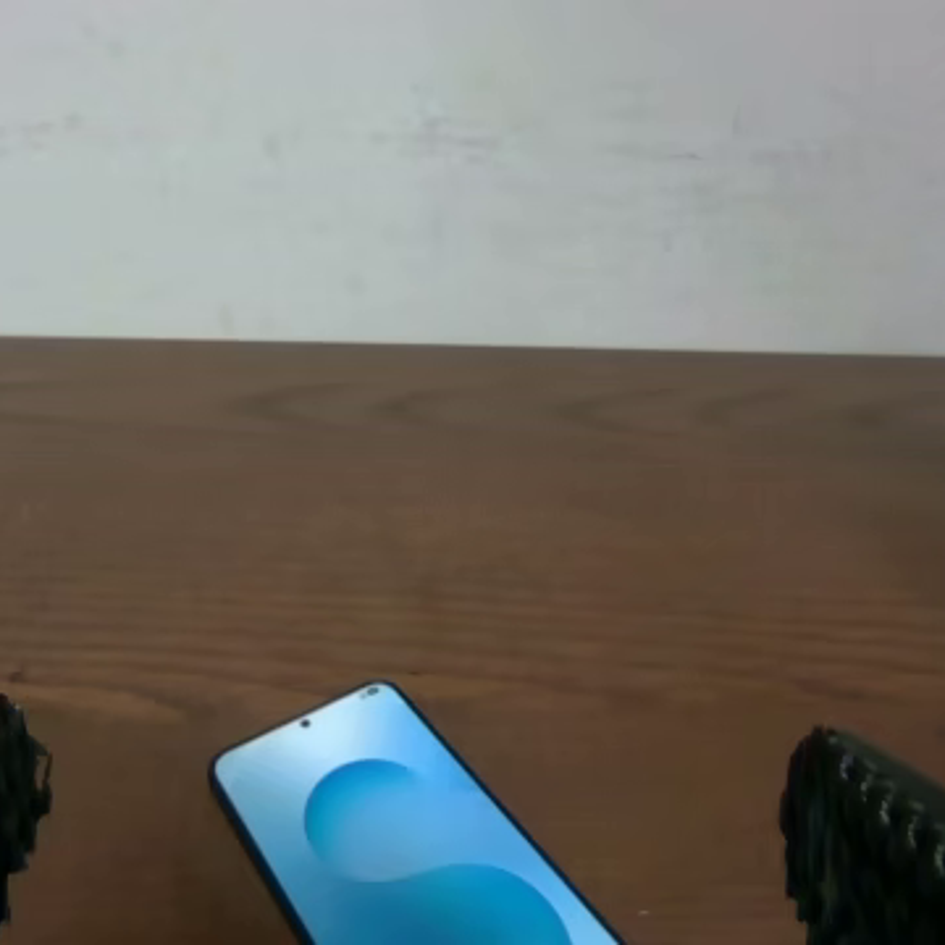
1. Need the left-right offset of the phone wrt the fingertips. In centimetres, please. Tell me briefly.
0.4 centimetres left to line up with the phone.
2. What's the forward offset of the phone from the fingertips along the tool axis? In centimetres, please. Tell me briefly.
11.1 centimetres along the approach axis.
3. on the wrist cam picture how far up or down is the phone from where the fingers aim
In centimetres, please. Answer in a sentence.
Moving 14.9 centimetres down aligns it.
